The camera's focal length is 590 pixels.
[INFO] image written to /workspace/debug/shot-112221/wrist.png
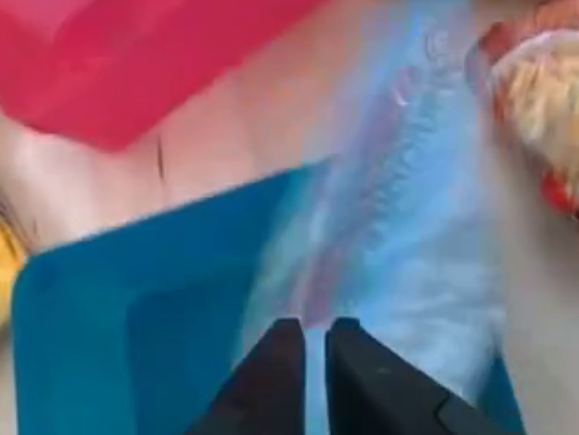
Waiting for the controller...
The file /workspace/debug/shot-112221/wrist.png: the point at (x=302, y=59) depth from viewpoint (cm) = 31.1
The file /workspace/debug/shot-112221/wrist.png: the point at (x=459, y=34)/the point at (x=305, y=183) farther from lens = point at (x=459, y=34)
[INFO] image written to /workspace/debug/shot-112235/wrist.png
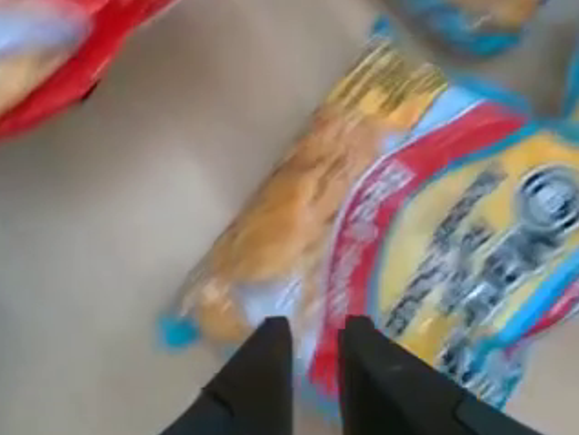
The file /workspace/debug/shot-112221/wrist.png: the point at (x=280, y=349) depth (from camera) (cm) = 8.8
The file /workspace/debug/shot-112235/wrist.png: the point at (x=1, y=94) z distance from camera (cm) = 16.0
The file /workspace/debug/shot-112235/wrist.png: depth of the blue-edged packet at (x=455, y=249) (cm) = 18.4
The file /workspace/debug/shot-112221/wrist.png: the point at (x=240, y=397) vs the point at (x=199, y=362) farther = point at (x=199, y=362)
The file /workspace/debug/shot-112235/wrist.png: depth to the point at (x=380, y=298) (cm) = 18.1
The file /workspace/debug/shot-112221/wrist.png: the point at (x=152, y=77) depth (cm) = 29.5
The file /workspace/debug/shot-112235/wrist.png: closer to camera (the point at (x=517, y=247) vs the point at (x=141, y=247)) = point at (x=517, y=247)
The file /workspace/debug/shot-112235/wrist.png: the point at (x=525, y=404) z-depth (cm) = 23.4
